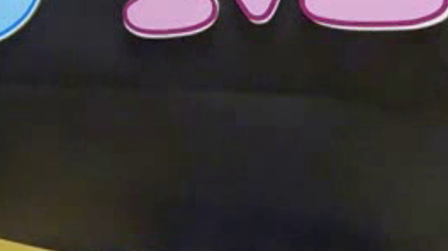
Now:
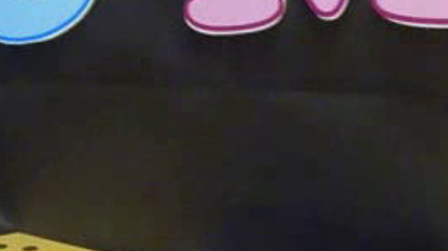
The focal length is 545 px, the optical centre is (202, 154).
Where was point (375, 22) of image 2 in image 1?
[304, 25]
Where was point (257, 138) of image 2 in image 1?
[191, 137]
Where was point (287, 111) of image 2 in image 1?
[220, 111]
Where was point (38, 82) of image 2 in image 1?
out of view
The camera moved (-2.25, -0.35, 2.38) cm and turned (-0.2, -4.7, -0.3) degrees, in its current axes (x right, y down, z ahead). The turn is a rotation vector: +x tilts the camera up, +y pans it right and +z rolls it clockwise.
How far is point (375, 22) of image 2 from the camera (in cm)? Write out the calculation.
Same point in image 1: (304, 25)
Lens distortion: too large to triangulate
Depth ≈ 51.5 cm
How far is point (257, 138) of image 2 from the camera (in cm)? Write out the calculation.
Same point in image 1: (191, 137)
Lens distortion: small
Without the rotation = (191, 137) rotated by (0.2, 4.7, 0.3) degrees = (236, 135)
Shift in x = 236 - 257 = -21 px
Pixels from centre = 236 - 202 = 34 px
Depth = (focal length × move right - pixels from centre × move ahead) / shift = (545 × (-2.25) - 34 × 2.38) / (-21) = (-1226.25 - 80.92) / (-21) = -1307.17 / (-21) = 62.2 cm
